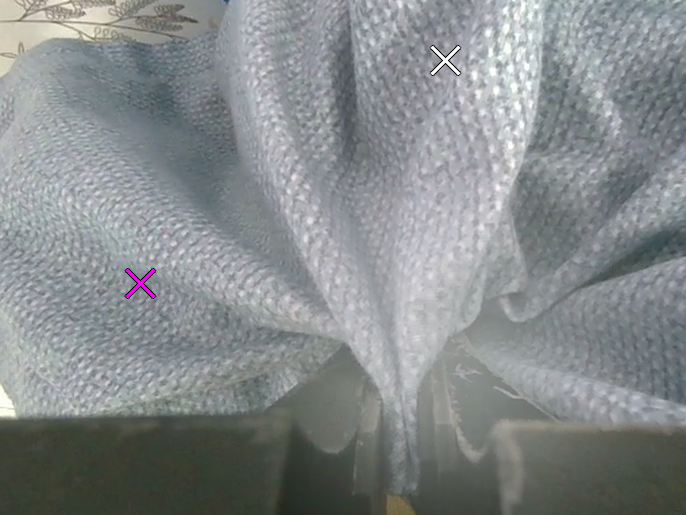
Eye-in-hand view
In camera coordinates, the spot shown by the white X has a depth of 0.11 m.
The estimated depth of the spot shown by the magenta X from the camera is 0.13 m.
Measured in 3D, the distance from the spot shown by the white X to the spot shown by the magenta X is 0.08 m.
